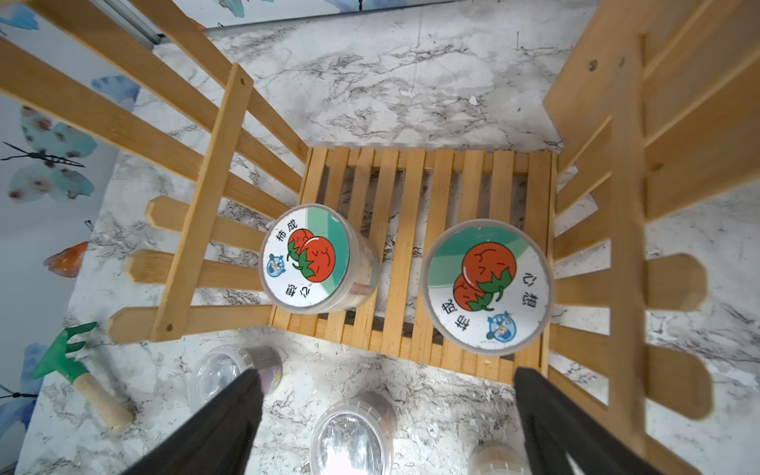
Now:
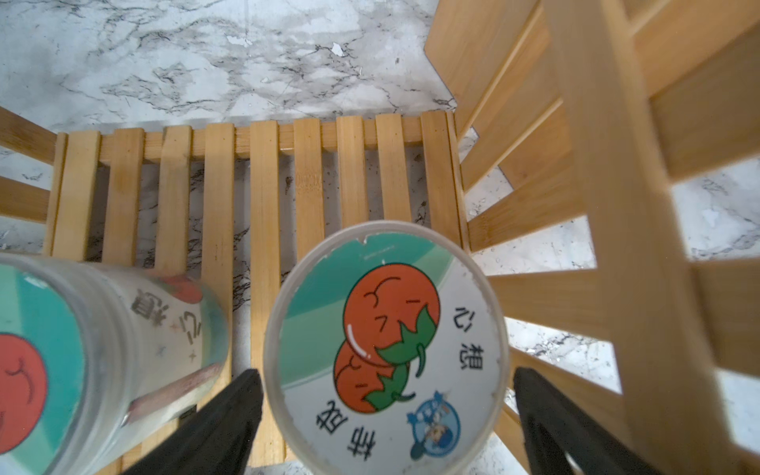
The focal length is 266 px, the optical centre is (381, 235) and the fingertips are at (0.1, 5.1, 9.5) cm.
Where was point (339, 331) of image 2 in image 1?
[459, 268]
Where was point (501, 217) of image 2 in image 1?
[575, 235]
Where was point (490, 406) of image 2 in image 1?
[536, 327]
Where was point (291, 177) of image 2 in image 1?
[427, 187]
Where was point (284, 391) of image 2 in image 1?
[429, 288]
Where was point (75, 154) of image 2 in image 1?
[315, 158]
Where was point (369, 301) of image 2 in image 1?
[477, 258]
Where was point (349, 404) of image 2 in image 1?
[459, 303]
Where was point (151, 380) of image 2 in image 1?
[358, 277]
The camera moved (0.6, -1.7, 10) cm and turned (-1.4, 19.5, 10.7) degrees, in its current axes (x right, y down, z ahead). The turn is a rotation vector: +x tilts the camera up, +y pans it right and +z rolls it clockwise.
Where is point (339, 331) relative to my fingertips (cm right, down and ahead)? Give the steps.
In image 1: (459, 268)
Lens distortion: small
Without the rotation = (459, 268) rotated by (1.4, -19.5, -10.7) degrees = (371, 254)
Disparity in y = 254 - 331 = -77 px
Pixels from centre = 254 - 235 = 19 px
Depth = (focal length * move down - pixels from centre * move ahead) / disparity = (266 * (-1.7) - 19 * 10) / (-77) = (-452.2 - 190) / (-77) = -642.2 / (-77) = 8.3 cm
Right of the camera: about -1.3 cm
Down from the camera: about 2.8 cm
Offset = (right, down, depth) - fingertips = (-1.3, 2.8, 8.3) - (0.1, 5.1, 9.5) = (-1.4, -2.3, -1.2) cm
Between the fingers? no
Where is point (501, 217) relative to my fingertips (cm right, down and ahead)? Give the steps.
In image 1: (575, 235)
Lens distortion: small
Without the rotation = (575, 235) rotated by (1.4, -19.5, -10.7) degrees = (458, 206)
Disparity in x = 458 - 501 = -43 px
Pixels from centre = 458 - 381 = 77 px
Depth = (focal length * move right - pixels from centre * move ahead) / disparity = (266 * 0.6 - 77 * 10) / (-43) = (159.6 - 770) / (-43) = -610.4 / (-43) = 14.2 cm
Right of the camera = (x - centre x) * depth / focal length = (501 - 381) * 14.2 / 266 = 6.4 cm
Down from the camera = (y - centre y) * depth / focal length = (217 - 235) * 14.2 / 266 = -1.0 cm
Offset = (right, down, depth) - fingertips = (6.4, -1.0, 14.2) - (0.1, 5.1, 9.5) = (6.3, -6.1, 4.7) cm
Between the fingers? no
